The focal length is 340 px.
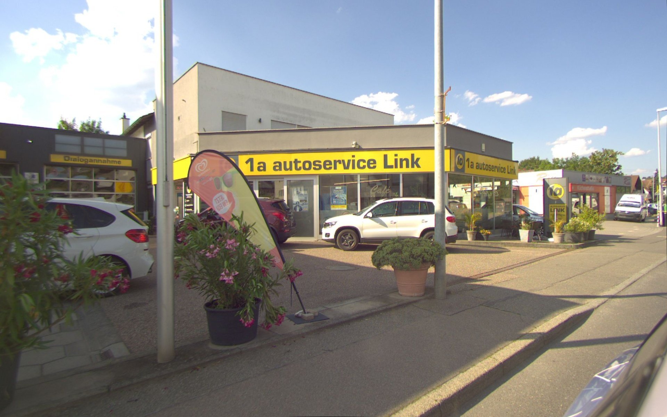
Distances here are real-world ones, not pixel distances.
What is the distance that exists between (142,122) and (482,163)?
59.4 ft

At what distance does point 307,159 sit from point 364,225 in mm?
3763

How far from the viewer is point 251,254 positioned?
9888mm

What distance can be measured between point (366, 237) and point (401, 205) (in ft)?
4.69

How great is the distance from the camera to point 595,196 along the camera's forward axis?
32489 mm

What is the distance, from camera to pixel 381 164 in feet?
41.4

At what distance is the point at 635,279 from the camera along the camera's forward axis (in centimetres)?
667

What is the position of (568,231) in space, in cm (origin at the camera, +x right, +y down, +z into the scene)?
(869, 93, 1252)

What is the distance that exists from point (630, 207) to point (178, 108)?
3903 centimetres

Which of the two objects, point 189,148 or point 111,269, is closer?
point 111,269

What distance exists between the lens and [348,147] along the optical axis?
13.0 metres

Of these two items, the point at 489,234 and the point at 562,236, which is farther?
the point at 562,236

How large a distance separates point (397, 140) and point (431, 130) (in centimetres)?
126

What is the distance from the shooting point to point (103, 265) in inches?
231

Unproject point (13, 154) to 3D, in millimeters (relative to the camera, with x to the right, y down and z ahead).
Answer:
(-14834, -2239, 16181)

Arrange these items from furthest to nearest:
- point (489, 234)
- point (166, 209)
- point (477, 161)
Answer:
1. point (477, 161)
2. point (489, 234)
3. point (166, 209)

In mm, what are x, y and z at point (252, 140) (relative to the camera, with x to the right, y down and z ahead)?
(-3007, -2380, 13435)

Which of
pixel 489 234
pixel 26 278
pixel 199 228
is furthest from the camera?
pixel 489 234

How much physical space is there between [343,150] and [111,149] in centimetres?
1365

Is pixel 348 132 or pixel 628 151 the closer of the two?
pixel 348 132

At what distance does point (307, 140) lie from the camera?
13170 millimetres

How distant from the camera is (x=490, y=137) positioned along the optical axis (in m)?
14.7

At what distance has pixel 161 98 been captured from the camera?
9.37ft
